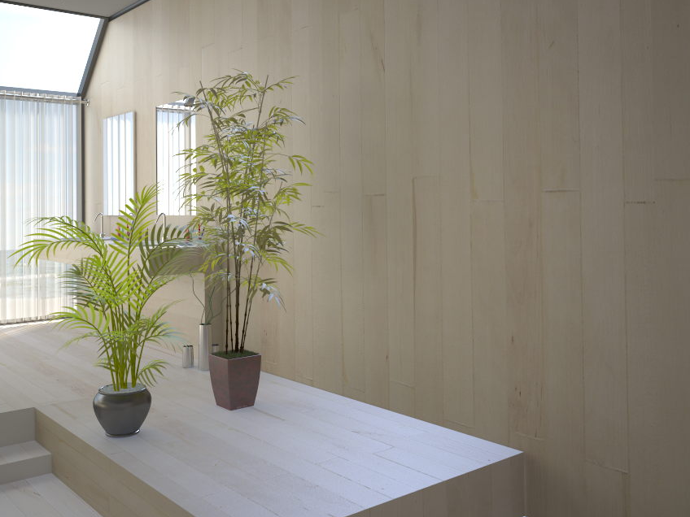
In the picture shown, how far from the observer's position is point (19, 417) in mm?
3762

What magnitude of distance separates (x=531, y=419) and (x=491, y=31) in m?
1.65

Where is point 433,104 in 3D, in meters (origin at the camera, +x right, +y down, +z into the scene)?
(0.42, -0.73, 3.36)

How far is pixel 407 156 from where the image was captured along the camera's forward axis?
3515 mm

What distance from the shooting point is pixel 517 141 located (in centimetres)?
302

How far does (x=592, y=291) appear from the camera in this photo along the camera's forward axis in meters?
2.80

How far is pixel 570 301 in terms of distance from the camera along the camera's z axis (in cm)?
288

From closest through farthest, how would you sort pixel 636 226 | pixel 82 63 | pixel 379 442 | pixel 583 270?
pixel 636 226
pixel 583 270
pixel 379 442
pixel 82 63

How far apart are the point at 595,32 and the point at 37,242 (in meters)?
5.21

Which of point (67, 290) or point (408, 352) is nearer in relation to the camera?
point (408, 352)

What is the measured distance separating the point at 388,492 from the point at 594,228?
49.0 inches

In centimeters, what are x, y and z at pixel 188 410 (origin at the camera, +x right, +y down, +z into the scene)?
(-80, 77, 374)

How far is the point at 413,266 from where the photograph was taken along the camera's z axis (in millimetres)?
3527

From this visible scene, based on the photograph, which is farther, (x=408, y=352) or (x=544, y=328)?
(x=408, y=352)

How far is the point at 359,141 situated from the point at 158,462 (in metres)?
1.85

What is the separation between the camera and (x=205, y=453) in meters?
3.10

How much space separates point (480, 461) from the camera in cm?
299

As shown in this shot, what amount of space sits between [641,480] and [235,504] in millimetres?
1459

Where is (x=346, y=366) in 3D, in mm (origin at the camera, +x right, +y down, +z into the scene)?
(6, 580, 3966)

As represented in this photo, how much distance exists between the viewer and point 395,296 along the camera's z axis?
3.64 metres

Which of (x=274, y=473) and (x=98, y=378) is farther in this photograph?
(x=98, y=378)

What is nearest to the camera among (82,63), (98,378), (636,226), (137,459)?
(636,226)

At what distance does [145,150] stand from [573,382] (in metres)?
4.09
